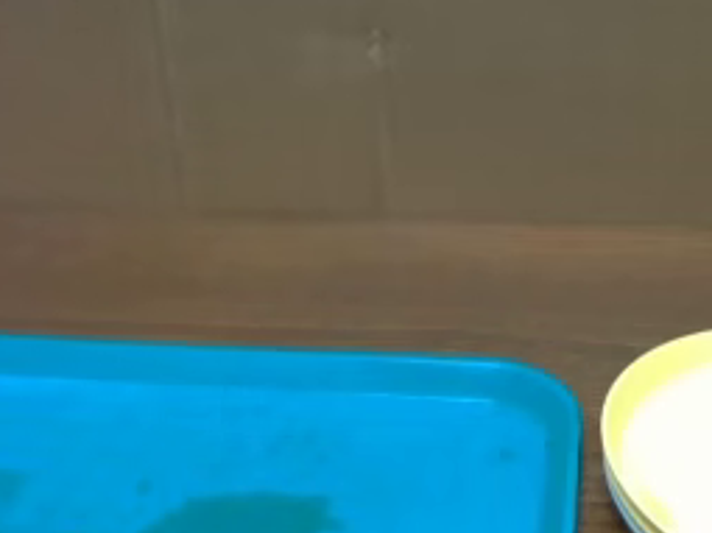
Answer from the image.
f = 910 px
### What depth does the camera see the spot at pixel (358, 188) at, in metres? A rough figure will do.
0.66 metres.

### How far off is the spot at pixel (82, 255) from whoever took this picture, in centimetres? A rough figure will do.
65 centimetres.

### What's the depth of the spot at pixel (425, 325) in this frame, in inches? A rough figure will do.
20 inches.

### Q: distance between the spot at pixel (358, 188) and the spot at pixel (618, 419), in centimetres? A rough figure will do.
33 centimetres.

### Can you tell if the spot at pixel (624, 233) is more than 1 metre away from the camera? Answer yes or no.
No.

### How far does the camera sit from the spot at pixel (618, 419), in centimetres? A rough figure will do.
37 centimetres.

